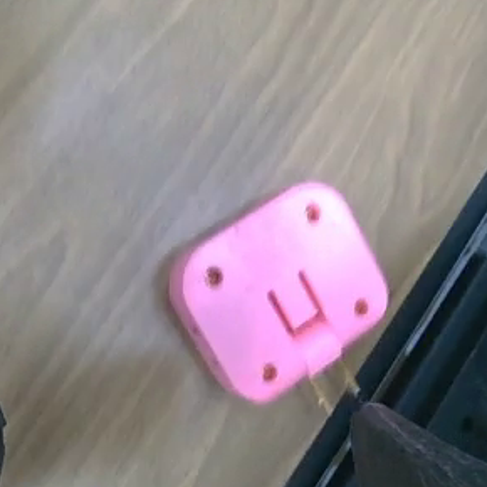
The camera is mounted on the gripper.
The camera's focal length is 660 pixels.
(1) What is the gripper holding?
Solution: The gripper doesn't appear to be holding anything.
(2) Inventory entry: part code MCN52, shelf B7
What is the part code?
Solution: The part code is MCN52.
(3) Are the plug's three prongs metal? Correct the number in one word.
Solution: Two
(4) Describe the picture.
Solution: A pink plug with rounded corners lies on a wood-grain surface beside a black edge.
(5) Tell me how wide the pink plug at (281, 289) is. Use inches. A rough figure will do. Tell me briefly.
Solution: The pink plug at (281, 289) is roughly 3 inches across.
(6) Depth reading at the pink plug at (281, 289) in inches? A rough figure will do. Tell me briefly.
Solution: From where the picture was taken, the pink plug at (281, 289) is about 8 inches away.
